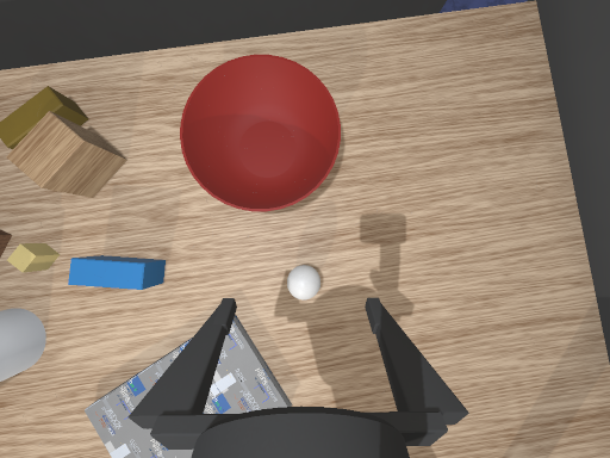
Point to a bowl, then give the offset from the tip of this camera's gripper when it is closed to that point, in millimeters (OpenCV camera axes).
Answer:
(260, 132), offset (-60, -181, 158)

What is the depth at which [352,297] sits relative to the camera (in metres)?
0.285

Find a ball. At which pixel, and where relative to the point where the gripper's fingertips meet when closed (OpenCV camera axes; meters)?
(304, 282), offset (0.002, 0.015, 0.111)

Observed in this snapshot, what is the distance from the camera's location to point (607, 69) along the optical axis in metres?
0.249

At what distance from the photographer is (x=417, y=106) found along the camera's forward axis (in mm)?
298

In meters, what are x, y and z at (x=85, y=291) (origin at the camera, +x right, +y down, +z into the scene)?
(-0.299, 0.085, 0.284)

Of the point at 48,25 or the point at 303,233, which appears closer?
the point at 303,233

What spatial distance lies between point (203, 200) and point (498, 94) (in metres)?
0.448

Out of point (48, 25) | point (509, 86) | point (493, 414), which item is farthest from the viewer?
point (48, 25)

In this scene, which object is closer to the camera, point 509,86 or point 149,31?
point 509,86

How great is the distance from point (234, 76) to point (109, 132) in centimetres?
19.9

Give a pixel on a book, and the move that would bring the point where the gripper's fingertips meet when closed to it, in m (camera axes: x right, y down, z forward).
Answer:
(228, 394), offset (-0.095, 0.163, 0.132)

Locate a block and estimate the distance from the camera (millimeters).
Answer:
(117, 272), 245 millimeters

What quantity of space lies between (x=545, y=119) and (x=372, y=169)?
26.0cm

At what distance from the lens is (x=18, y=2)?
0.383 m

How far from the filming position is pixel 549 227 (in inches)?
11.47

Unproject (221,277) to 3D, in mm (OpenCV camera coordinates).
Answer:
(-115, 66, 286)

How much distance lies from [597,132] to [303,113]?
14.77 inches

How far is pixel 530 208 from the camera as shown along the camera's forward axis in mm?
292

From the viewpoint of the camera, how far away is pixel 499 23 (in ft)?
1.000

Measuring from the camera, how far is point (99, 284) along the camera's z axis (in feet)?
0.802
